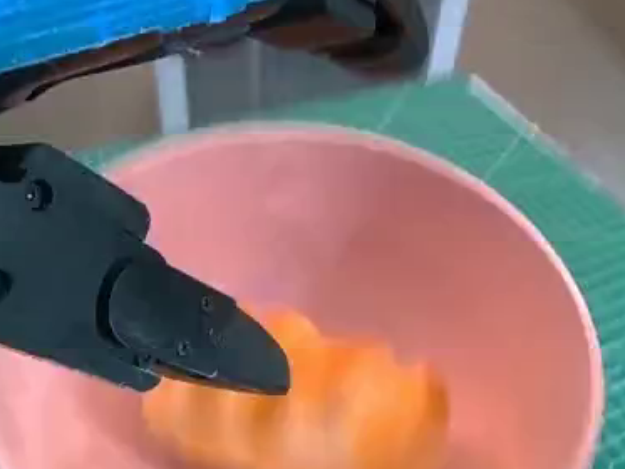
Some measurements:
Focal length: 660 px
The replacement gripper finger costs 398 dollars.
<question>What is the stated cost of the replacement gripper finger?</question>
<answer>398 dollars</answer>
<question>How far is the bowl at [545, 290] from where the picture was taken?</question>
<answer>24.0 cm</answer>
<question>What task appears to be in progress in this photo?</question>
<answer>A gripper appears to be placing items into a container or picking them out of it.</answer>
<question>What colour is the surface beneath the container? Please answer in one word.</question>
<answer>Green</answer>
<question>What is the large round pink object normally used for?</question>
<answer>Holding food or other items</answer>
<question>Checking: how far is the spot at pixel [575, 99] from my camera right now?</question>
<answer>175.8 cm</answer>
